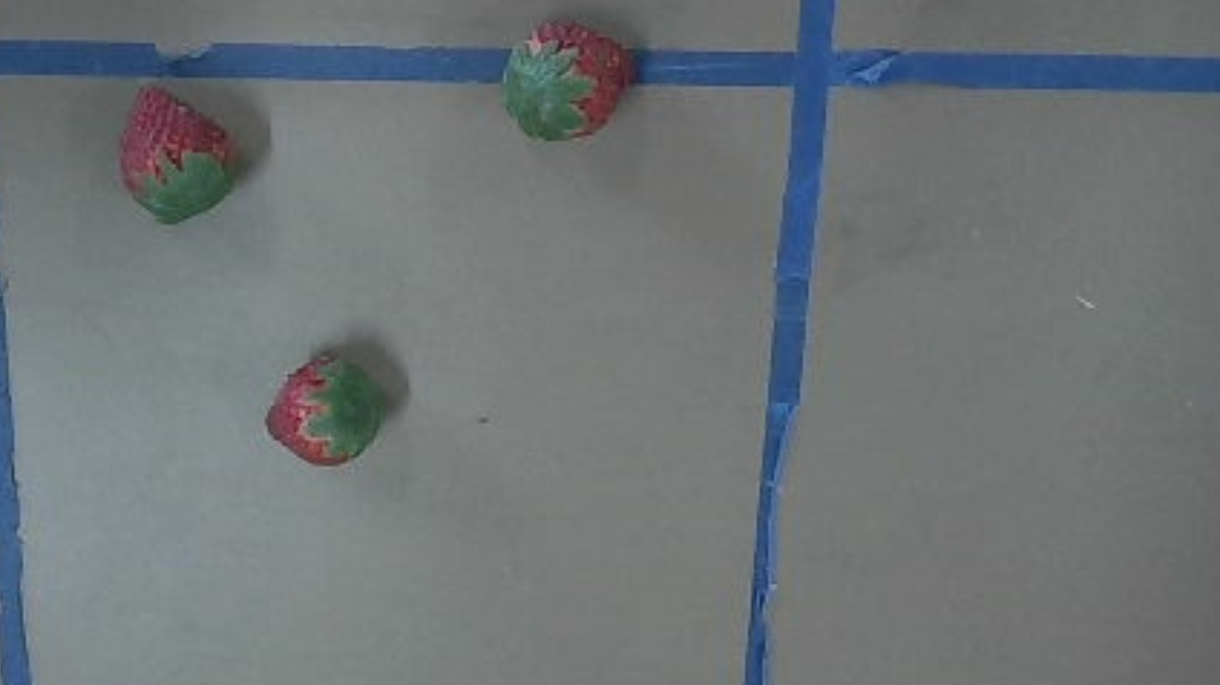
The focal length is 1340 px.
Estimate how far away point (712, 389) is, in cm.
40.7
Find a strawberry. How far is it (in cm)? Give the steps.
Pixel: (174, 153)
Edges: (124, 130), (223, 194)
Apparent size = √((223 − 124)² + (194 − 130)²) = 118 px
Real size ≈ 3.2 cm
Depth = focal length × real size ÷ apparent size = 1340 × 3.2 ÷ 118 = 36.3 cm
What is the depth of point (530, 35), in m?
0.381
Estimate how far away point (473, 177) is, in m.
0.392
